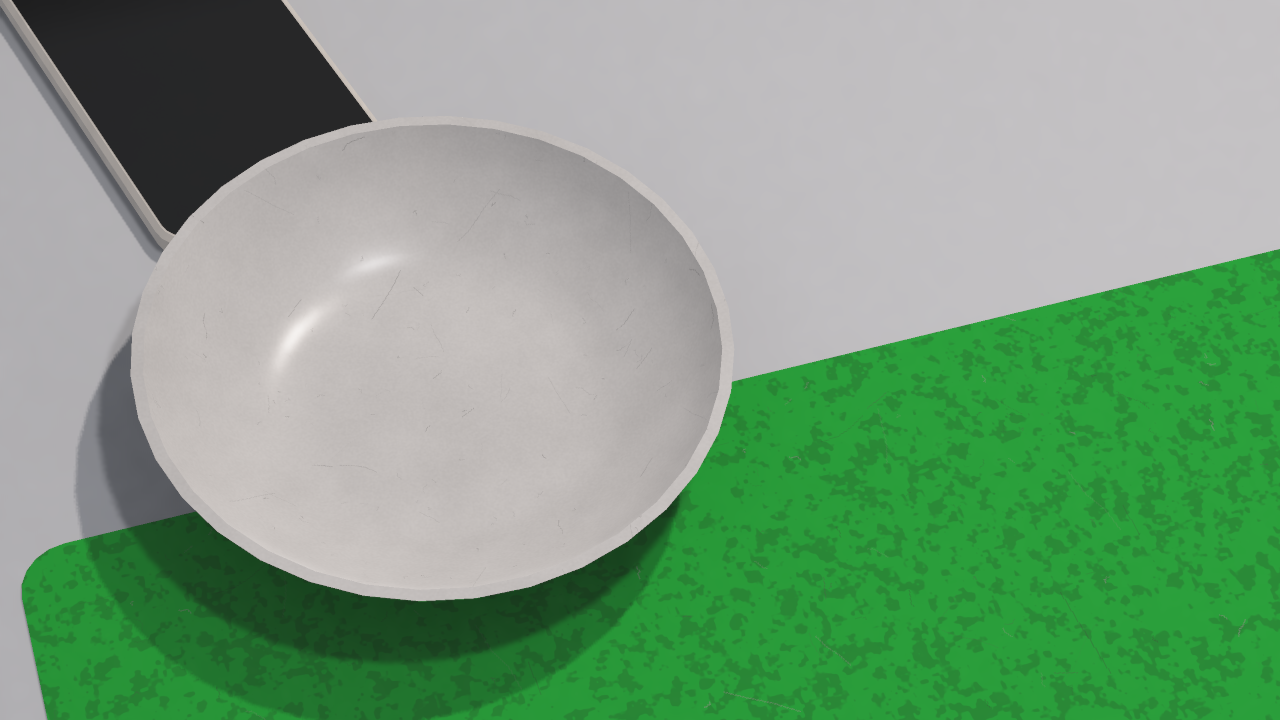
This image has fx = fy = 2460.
camera-to-bowl located at column 432, row 358 distance (centimeters)	63.8
front-most of the surface at column 237, row 689, the surface at column 455, row 1	surface at column 237, row 689
viewer distance to the surface at column 110, row 321 (centimeters)	64.6
3D dist the surface at column 404, row 406 to the bowl located at column 432, row 358 (centimeters)	1.7
